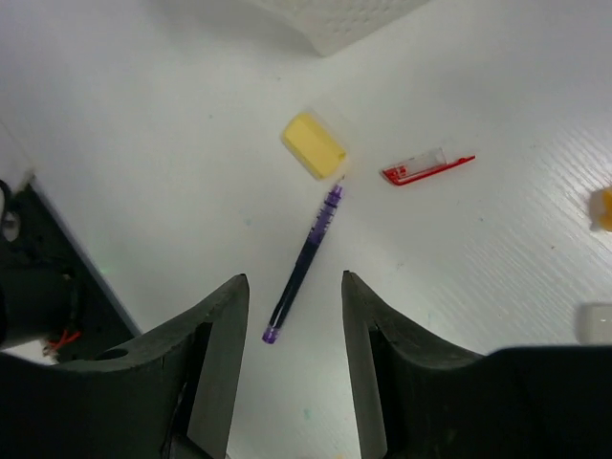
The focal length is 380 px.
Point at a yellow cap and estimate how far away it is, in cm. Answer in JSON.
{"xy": [307, 138], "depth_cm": 23.4}
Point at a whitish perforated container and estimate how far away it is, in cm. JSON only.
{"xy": [332, 24], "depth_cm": 20.2}
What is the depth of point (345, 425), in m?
0.245
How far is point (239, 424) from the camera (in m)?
0.275
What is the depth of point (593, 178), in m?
0.192
